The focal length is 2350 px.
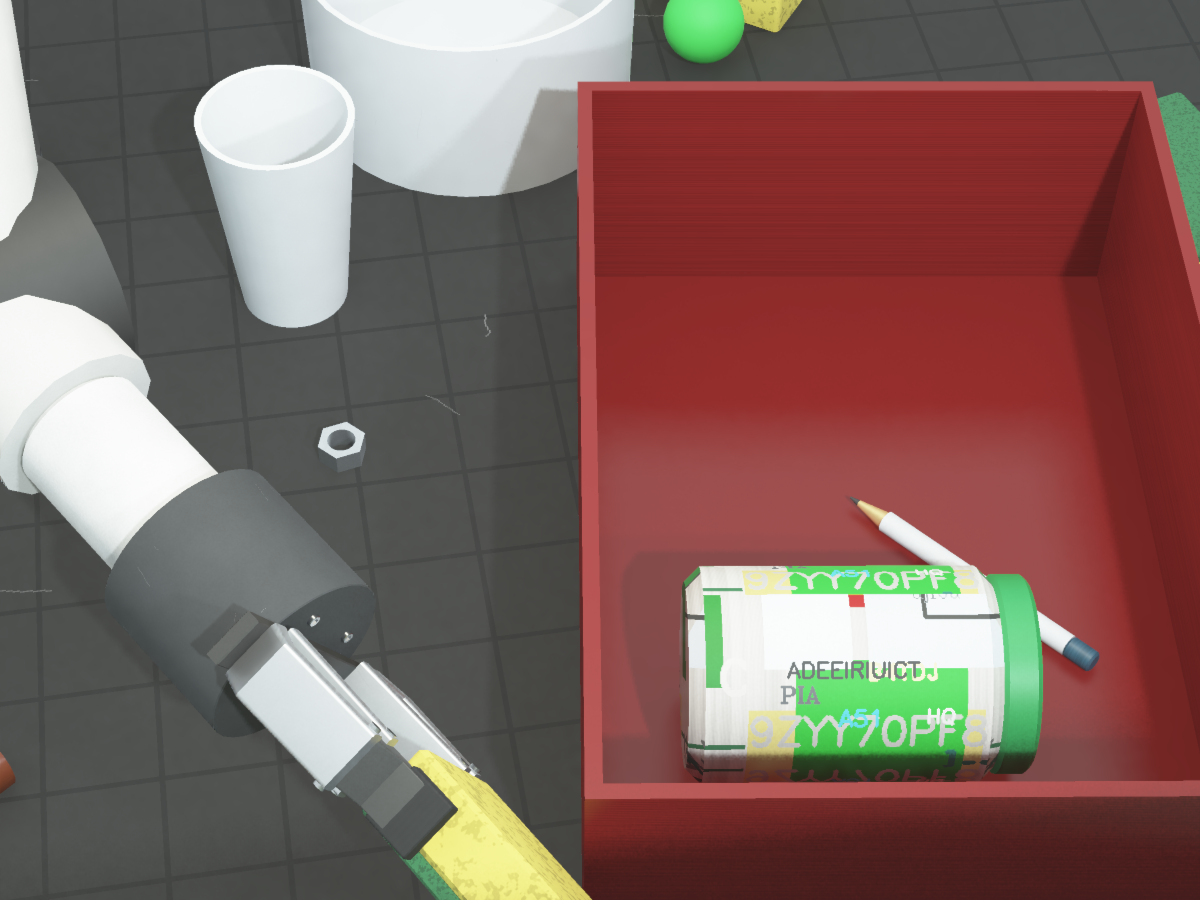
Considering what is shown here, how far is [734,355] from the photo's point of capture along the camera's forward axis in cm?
111.0

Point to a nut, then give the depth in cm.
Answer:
(339, 438), 107.1 cm

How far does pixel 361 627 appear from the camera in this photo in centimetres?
87.0

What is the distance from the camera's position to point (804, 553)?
1.03 m

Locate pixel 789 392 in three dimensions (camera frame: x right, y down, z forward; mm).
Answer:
(88, -27, 1095)

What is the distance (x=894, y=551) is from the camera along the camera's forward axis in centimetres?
103.3

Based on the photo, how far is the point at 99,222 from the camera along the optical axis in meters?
1.17

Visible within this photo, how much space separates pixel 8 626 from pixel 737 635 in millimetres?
323

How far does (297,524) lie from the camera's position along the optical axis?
851 millimetres

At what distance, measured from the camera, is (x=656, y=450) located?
1070 mm

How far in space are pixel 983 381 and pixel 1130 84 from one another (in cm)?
15.1

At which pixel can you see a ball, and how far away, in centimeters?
(703, 28), 122.4 centimeters

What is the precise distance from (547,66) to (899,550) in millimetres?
294

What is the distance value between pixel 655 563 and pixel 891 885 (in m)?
0.22

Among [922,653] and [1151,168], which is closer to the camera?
[922,653]

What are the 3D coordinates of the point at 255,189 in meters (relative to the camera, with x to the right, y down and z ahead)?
(-0.153, -0.116, 1.044)

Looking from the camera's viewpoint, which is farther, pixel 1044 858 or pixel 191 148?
pixel 191 148

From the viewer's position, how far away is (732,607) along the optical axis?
904mm

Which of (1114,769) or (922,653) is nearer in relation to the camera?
(922,653)
